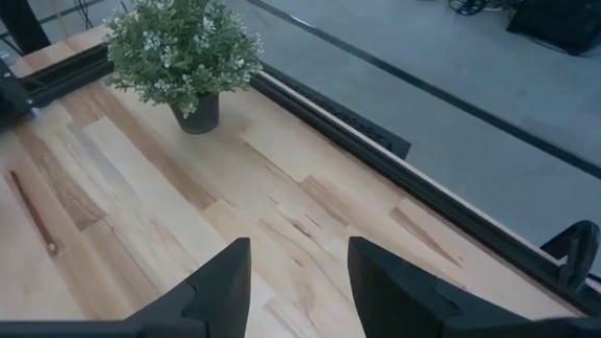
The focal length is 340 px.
**Question:** Which way and how far, horizontally and vertically, to line the fingers up with the potted plant near x=183, y=50?
**Answer:** 4.3 in to the left and 2.7 in up

**Question:** Give the along-axis distance from the fingertip plane to the potted plant near x=183, y=50.
**Answer:** approx. 13.0 in

